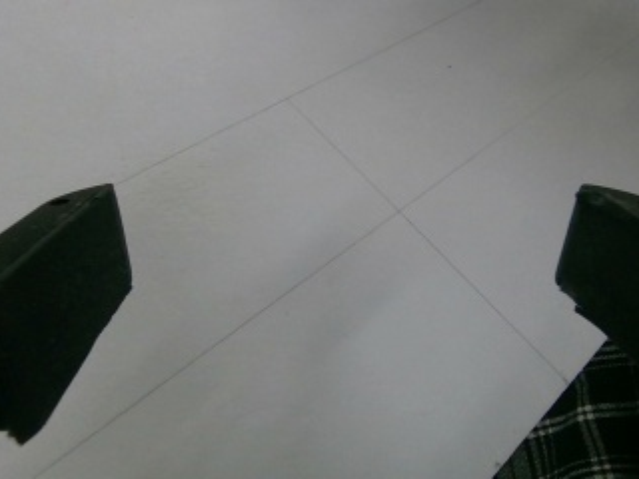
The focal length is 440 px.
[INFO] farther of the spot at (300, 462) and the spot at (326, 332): The spot at (326, 332).
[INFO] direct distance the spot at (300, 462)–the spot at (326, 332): 0.051 m.
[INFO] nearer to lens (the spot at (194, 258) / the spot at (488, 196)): The spot at (194, 258).
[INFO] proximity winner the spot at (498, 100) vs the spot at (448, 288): The spot at (448, 288).
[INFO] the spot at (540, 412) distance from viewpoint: 0.183 m.
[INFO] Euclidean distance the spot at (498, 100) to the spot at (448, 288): 0.136 m.
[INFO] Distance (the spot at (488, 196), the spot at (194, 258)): 0.155 m.
